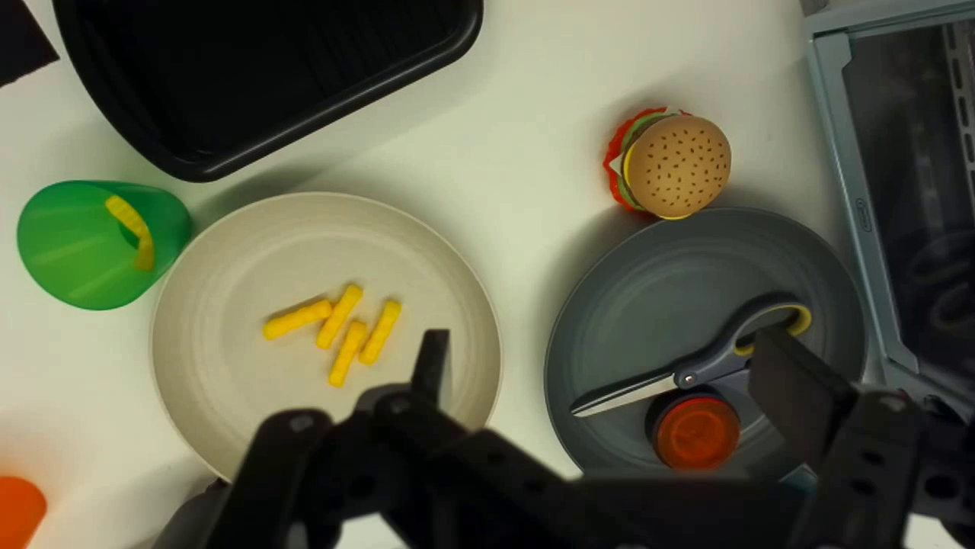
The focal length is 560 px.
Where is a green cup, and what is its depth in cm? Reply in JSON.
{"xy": [76, 248], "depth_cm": 35.5}
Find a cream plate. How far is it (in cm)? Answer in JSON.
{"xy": [252, 258], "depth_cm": 40.2}
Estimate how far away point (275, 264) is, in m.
0.408
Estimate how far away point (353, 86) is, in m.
0.365
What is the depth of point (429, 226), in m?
0.416
